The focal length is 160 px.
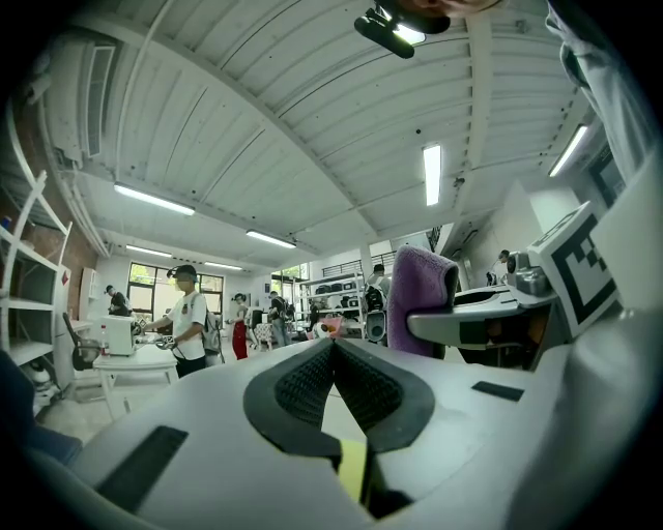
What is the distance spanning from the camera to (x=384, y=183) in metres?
2.438

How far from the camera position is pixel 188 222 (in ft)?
8.039

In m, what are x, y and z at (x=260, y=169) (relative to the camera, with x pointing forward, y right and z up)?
(1.881, -0.981, 1.300)

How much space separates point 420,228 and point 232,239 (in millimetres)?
4742

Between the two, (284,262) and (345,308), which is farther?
(284,262)

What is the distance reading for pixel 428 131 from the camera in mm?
1445

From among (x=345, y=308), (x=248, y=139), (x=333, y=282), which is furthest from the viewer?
(x=333, y=282)

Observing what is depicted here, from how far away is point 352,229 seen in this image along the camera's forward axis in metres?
3.834

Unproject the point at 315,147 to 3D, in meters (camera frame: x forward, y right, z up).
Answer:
(1.693, -0.193, 1.442)

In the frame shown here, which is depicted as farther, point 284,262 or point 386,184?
point 284,262

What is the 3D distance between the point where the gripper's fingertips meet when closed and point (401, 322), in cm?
6.4

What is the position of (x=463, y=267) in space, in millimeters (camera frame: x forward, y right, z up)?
(4658, 4817, -200)

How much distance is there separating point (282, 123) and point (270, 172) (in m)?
0.785

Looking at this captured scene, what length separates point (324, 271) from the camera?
488.8 cm

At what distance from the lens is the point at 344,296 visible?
4.221m

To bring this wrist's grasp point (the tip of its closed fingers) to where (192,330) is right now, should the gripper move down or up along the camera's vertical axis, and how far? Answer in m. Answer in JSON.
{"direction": "down", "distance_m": 0.501}

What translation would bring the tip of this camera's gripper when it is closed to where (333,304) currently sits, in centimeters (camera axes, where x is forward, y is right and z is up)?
(431.4, 5.5, -119.2)

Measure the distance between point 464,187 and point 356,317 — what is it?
3874 mm

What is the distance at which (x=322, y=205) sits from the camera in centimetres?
289.1

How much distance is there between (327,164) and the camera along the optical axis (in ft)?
6.472

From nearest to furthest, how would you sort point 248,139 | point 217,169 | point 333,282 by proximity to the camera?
point 248,139, point 217,169, point 333,282

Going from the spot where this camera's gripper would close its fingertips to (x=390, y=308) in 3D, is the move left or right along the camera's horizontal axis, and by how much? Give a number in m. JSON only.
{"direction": "right", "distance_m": 0.051}

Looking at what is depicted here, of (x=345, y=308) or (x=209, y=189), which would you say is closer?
(x=209, y=189)

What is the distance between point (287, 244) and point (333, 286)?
5.606 ft

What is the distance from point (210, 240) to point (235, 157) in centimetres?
259.1

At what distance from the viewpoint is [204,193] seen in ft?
6.606

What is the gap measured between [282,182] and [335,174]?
32.35 inches
